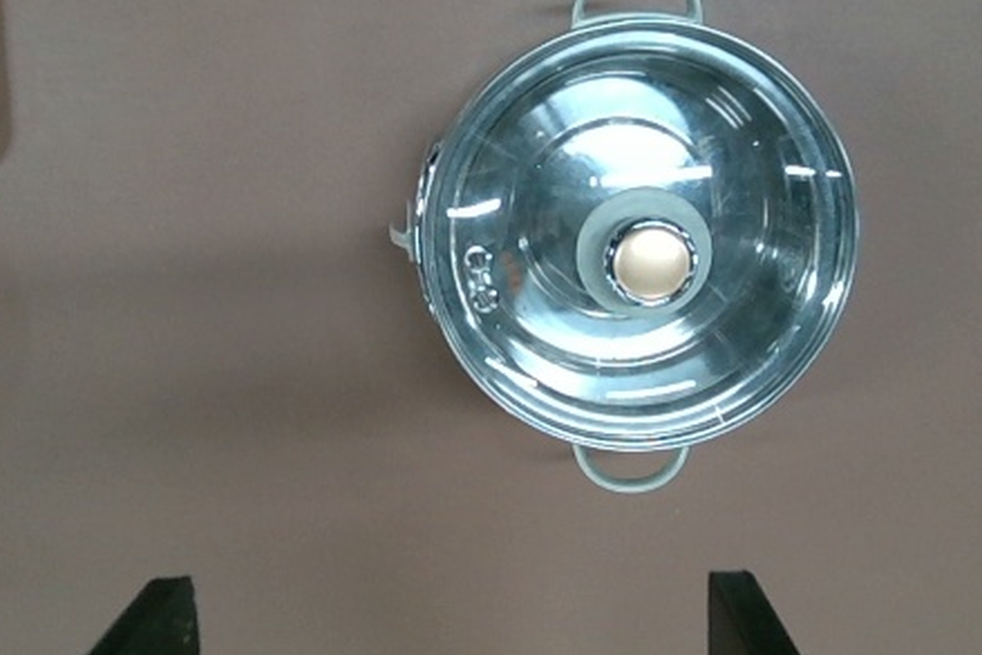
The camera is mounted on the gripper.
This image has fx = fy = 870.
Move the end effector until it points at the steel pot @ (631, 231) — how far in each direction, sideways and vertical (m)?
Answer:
right 0.073, up 0.050
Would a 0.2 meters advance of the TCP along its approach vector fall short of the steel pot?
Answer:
yes
